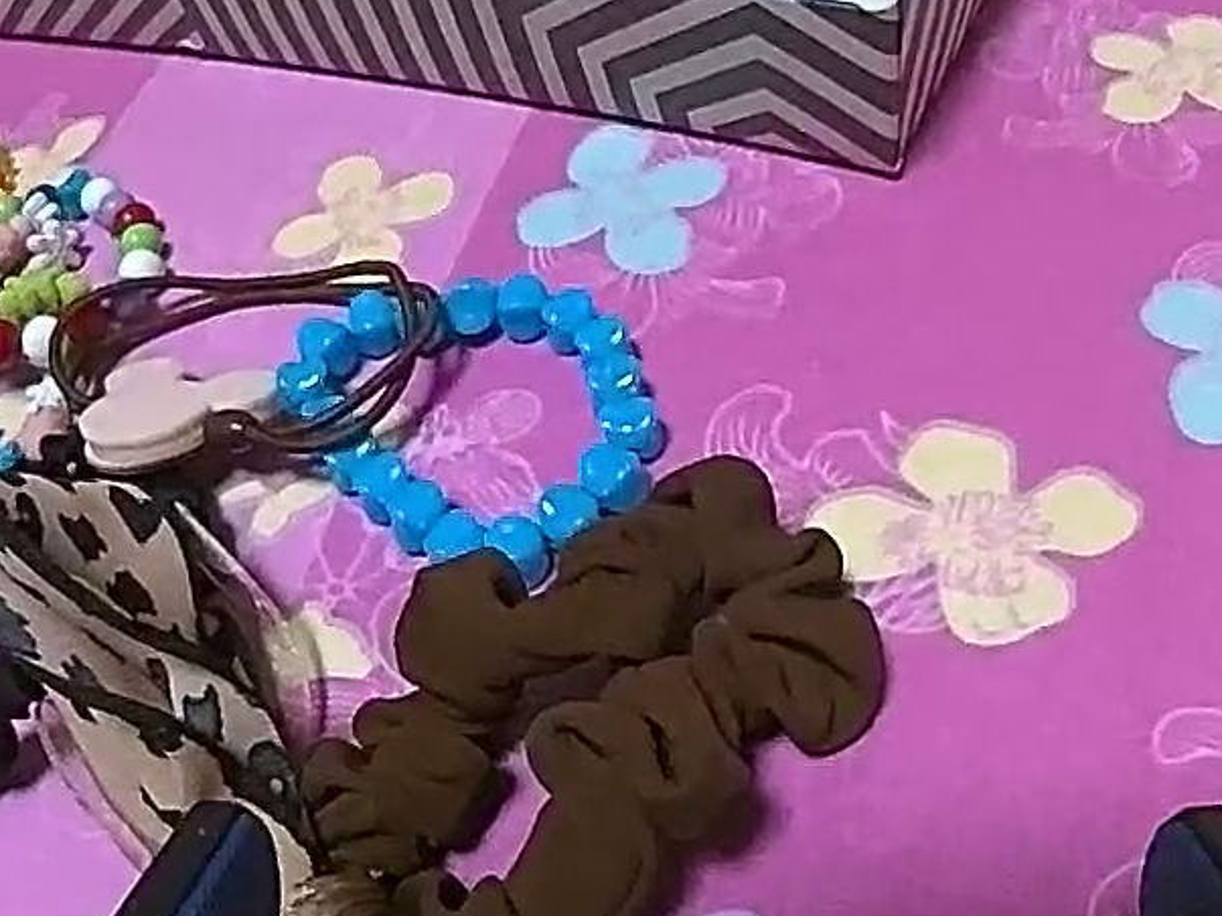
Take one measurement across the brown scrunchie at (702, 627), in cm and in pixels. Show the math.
Physical span: about 4.8 cm
Opposite edges: (437, 567), (705, 844)
Span in pixels = sqrt((705 - 437)^2 + (844 - 567)^2) = 385 px
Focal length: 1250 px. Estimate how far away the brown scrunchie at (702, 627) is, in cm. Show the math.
Distance = focal length * physical span / span in pixels = 1250 * 4.8 / 385 = 15.6 cm
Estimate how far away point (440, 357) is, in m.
0.213
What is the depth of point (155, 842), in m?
0.150
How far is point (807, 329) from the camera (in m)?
0.204
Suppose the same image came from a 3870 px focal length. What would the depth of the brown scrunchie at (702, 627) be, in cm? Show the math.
Distance = focal length * physical span / span in pixels = 3870 * 4.8 / 385 = 48.2 cm
